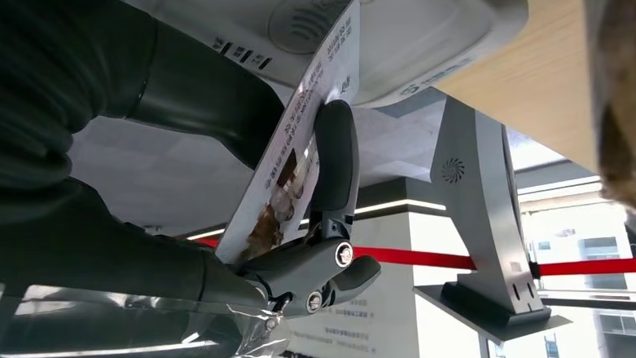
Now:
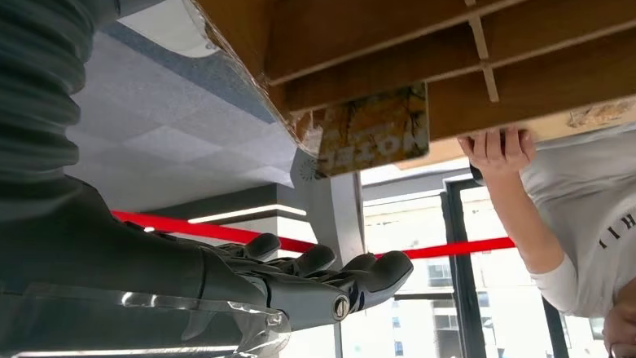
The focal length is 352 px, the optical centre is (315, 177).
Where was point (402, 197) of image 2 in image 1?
[558, 184]
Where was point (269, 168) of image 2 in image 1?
[396, 162]
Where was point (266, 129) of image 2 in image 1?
[394, 124]
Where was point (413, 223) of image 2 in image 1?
[574, 214]
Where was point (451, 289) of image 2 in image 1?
out of view
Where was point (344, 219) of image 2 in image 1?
[501, 227]
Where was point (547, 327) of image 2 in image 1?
out of view
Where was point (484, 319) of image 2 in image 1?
out of view
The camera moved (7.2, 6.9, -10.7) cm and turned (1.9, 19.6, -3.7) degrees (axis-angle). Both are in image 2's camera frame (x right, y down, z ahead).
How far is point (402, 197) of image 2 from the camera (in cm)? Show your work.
In image 1: (558, 184)
Lens distortion: small
Corrected for the turn = (558, 184) rotated by (-1.9, -19.6, 3.7) degrees = (409, 204)
Shift in x = 409 - 402 = 7 px, too small to triangulate
Depth by eye ~ 402.5 cm
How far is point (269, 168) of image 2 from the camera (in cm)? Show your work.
In image 1: (396, 162)
Lens distortion: small
Corrected for the turn = (396, 162) rotated by (-1.9, -19.6, 3.7) degrees = (274, 175)
Shift in y = 175 - 168 = 7 px, too small to triangulate
Depth by eye ~ 322.2 cm
